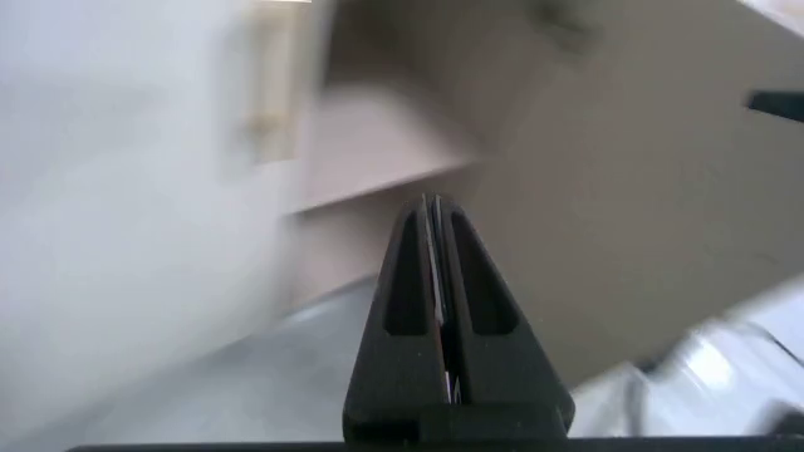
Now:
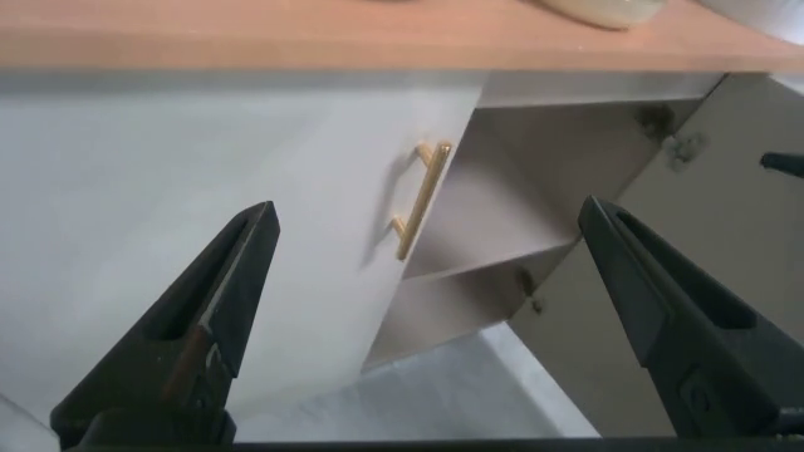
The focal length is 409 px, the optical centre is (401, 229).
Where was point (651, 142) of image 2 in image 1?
[540, 34]
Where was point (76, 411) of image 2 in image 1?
on the gripper
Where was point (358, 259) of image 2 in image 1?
[222, 170]
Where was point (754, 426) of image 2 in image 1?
on the gripper
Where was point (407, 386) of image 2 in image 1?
[336, 327]
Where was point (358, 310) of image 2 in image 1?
[247, 239]
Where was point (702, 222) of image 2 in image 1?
[599, 114]
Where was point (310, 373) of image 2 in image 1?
[215, 320]
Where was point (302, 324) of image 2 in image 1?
[179, 259]
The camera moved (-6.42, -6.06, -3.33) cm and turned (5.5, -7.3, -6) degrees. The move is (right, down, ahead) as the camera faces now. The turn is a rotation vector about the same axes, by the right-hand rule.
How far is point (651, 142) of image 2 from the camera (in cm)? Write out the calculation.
Same point in image 1: (540, 34)
Lens distortion: small
Without the rotation = (540, 34) rotated by (-5.5, 7.3, 6) degrees = (613, 89)
Parallax in y = 89 - 142 = -53 px
Pixels from centre = 89 - 229 = -140 px
Depth = (focal length * move down - pixels from centre * move ahead) / parallax = (409 * (-6.06) - (-140) * (-3.33)) / (-53) = (-2478.54 - 466.2) / (-53) = -2944.74 / (-53) = 55.6 cm
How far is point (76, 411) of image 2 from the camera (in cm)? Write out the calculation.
Same point in image 1: it moves with the camera, so can't triangulate
Depth ≈ 6.3 cm
